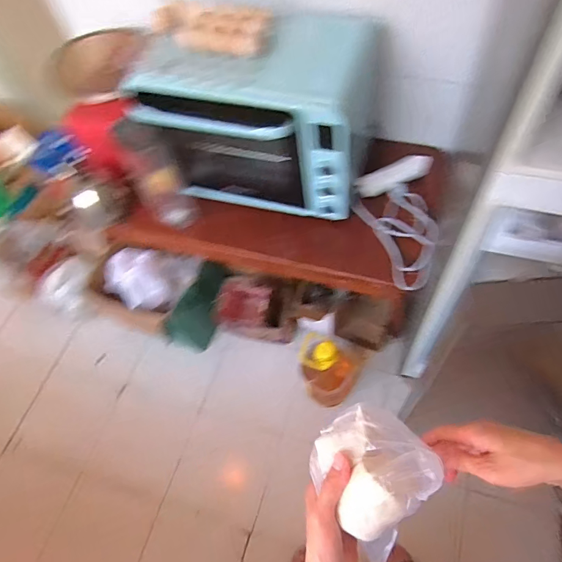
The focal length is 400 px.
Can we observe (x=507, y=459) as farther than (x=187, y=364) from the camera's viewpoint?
No

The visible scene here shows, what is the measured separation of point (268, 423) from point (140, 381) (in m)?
0.486

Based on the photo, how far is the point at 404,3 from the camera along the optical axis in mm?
1050

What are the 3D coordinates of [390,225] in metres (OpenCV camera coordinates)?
(0.295, -0.145, 1.071)

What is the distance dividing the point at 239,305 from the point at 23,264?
839 mm

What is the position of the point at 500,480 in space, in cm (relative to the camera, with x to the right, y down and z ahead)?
(18.9, 17.2, 31.9)

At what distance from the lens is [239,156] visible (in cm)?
106.5

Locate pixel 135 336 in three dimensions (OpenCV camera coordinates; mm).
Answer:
(-527, 209, 1507)

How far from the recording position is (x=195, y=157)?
1.101 m

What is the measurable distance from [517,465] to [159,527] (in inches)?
47.84

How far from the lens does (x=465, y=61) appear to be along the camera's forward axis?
982 millimetres

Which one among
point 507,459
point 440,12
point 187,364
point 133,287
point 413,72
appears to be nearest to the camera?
point 507,459

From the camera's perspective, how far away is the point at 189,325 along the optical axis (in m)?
1.419

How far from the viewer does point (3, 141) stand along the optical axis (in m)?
1.695

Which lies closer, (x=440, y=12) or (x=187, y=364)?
(x=440, y=12)

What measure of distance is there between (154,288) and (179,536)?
29.75 inches

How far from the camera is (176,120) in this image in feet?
3.186

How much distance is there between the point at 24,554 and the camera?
4.035 ft

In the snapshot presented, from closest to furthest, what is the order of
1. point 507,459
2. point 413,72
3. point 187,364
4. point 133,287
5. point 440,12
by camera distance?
point 507,459 → point 440,12 → point 413,72 → point 133,287 → point 187,364

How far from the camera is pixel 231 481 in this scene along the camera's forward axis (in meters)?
1.253

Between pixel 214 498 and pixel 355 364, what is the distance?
61.6 cm

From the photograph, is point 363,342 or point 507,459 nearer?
point 507,459

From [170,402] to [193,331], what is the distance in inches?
10.01
